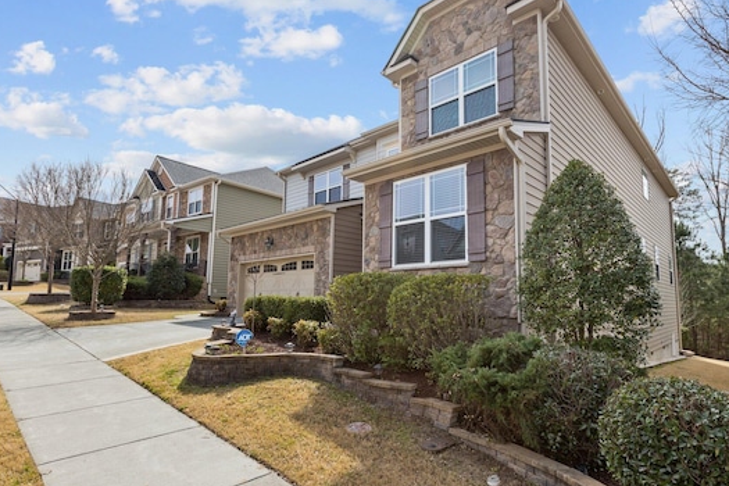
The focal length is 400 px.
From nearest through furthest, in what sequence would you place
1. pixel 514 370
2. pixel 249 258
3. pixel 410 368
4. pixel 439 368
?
1. pixel 514 370
2. pixel 439 368
3. pixel 410 368
4. pixel 249 258

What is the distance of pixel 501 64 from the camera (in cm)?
775

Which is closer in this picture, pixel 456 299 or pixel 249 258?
pixel 456 299

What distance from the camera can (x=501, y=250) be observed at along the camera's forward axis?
6.41m

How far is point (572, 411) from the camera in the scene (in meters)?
3.31

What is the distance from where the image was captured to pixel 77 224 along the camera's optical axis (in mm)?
17877

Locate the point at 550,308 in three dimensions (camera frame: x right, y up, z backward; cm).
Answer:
(247, -87, -512)

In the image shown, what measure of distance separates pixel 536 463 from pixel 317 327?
469 cm

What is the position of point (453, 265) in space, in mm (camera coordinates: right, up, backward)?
(1588, -412, -7009)

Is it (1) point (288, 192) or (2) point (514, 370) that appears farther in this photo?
(1) point (288, 192)

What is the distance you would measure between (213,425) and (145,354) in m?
4.18

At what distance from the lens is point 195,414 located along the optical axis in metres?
4.95

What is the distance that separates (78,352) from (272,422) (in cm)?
609

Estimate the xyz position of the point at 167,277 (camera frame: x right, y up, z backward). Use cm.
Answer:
(-917, -164, -1960)

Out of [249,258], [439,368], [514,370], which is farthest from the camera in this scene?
[249,258]

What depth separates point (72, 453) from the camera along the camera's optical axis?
3907 mm

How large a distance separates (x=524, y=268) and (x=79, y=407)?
19.8 feet

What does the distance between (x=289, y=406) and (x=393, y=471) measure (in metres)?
2.09

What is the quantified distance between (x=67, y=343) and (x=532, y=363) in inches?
398

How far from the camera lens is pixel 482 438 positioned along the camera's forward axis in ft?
12.6

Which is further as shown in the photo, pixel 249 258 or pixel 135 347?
pixel 249 258

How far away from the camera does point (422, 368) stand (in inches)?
221
